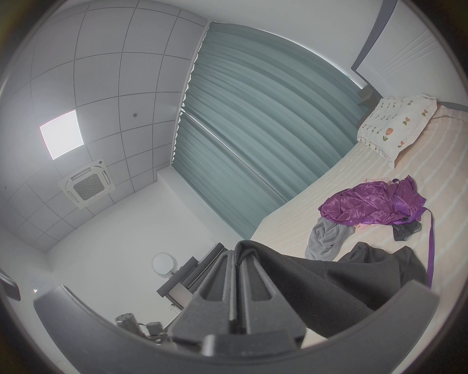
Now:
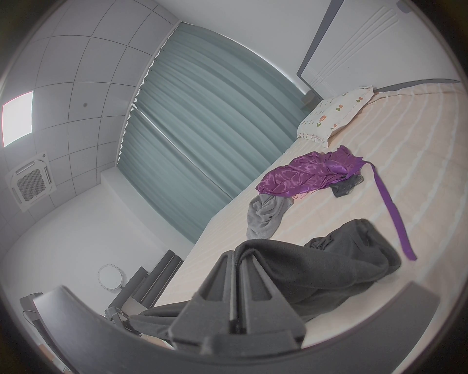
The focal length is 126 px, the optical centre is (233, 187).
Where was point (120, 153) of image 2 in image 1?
[174, 153]
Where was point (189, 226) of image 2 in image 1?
[240, 222]
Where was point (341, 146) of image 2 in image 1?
[408, 177]
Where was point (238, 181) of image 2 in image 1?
[292, 183]
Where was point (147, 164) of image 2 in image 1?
[200, 164]
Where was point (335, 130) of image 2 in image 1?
[402, 150]
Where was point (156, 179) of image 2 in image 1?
[210, 178]
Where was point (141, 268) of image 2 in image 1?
[192, 258]
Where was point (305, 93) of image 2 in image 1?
[361, 87]
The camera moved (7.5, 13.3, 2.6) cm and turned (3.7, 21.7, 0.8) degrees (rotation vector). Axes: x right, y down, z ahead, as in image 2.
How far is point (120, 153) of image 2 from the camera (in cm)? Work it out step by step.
In image 1: (174, 153)
Lens distortion: too large to triangulate
Estimated depth ≈ 224.6 cm
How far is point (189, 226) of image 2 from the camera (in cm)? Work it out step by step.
In image 1: (240, 222)
Lens distortion: small
Without the rotation = (240, 222) rotated by (-3.7, -21.7, -0.8) degrees = (191, 233)
Parallax in y = 233 - 226 = 7 px, too small to triangulate
Estimated depth ≈ 249.9 cm
